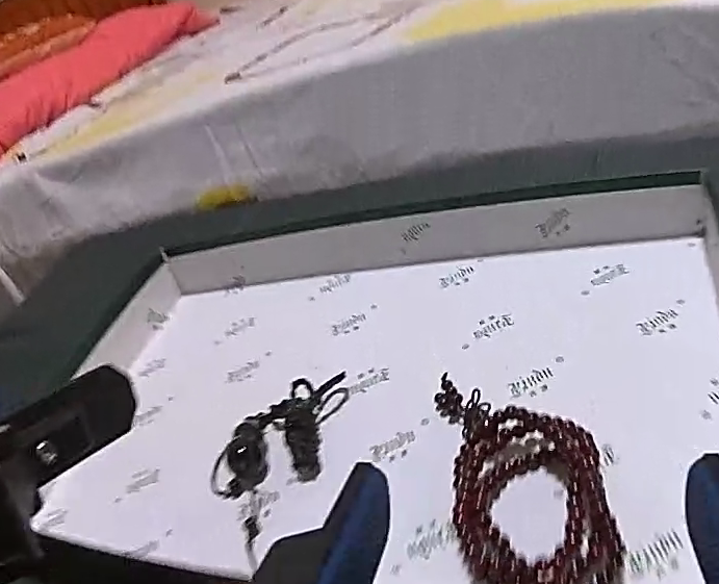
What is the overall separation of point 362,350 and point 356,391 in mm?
28

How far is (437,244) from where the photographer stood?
33.0 centimetres

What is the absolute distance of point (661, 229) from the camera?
28.0 centimetres

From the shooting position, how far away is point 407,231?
334mm

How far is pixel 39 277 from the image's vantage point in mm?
819

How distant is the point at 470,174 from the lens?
1.542 ft

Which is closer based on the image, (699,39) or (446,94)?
(699,39)

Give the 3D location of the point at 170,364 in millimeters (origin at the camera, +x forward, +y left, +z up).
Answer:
(352, 110, -39)

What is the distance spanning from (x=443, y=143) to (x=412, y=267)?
20.2 cm

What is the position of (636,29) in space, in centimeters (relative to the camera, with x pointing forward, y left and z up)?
(41.1, -19.3, 19.9)

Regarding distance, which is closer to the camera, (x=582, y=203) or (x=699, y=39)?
(x=582, y=203)

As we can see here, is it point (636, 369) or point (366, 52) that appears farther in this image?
point (366, 52)

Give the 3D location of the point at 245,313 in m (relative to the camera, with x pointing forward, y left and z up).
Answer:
(0.367, 0.067, -0.012)

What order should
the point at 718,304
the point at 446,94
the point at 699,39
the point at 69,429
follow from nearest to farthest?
the point at 69,429 → the point at 718,304 → the point at 699,39 → the point at 446,94

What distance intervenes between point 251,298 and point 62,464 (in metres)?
0.24

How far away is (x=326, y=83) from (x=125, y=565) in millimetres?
441

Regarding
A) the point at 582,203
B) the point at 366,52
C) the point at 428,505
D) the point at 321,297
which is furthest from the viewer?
the point at 366,52

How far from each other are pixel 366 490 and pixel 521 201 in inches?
8.75

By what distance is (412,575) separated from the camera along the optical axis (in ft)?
0.62

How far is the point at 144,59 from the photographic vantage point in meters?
1.47

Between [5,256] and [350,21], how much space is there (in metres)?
0.59

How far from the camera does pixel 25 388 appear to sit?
40.9 centimetres

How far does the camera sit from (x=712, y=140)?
39.8cm
